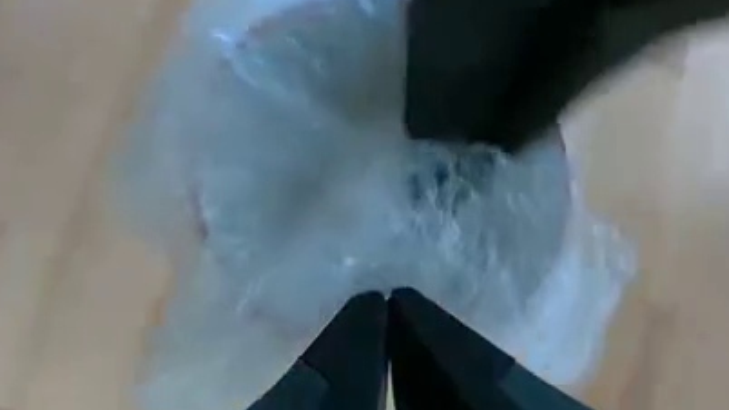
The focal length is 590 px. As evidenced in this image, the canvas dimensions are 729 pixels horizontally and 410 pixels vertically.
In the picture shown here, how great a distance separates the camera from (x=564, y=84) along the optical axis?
11.0cm

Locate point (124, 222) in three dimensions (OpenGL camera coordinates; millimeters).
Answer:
(-86, -6, -207)

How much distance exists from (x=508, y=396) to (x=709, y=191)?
0.799 ft

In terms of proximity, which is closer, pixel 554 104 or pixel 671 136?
pixel 554 104

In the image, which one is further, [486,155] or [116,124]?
[116,124]

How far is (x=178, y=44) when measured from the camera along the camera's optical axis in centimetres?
22.3

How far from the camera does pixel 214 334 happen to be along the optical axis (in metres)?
0.207

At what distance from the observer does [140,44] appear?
22.0 cm

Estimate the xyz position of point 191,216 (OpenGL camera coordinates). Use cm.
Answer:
(-6.3, -0.4, -21.2)

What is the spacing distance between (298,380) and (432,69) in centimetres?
7.0

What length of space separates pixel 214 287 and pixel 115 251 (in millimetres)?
37

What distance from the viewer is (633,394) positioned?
0.239 m

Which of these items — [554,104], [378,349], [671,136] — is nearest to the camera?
[378,349]

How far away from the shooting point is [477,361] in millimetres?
75

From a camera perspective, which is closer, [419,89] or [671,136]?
[419,89]

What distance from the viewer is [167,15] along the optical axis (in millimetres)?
224

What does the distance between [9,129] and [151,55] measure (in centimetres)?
5.6

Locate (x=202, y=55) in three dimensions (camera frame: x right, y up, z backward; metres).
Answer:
(-0.062, 0.057, -0.224)

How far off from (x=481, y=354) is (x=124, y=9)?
20.2 centimetres

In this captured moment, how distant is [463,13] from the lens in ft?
0.347

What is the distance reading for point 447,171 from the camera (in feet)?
0.421

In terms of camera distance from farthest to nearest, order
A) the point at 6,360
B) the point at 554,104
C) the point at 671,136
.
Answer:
the point at 671,136
the point at 6,360
the point at 554,104

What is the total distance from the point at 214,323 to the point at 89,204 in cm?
6.1
